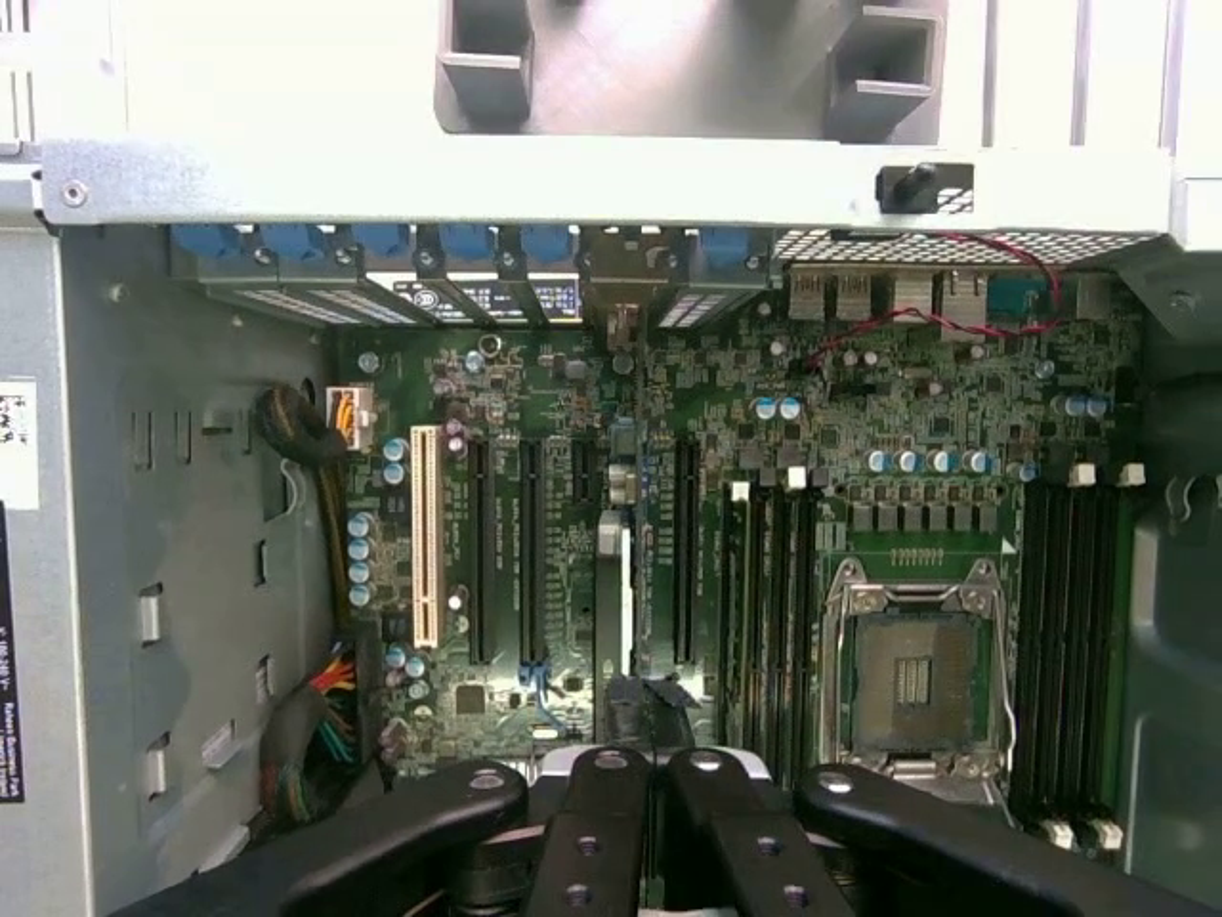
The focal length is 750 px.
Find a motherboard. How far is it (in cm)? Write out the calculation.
Location: (757, 511)
Edge pixels: (351, 541), (1094, 537)
Size in the image = √((1094 - 351)² + (541 - 537)²) = 743 px
Actual size ≈ 29.9 cm
Distance = focal length × actual size / size in the image = 750 × 29.9 / 743 = 30.2 cm
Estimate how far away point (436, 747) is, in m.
0.307
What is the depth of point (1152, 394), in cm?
29.7
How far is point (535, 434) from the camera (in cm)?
30.0
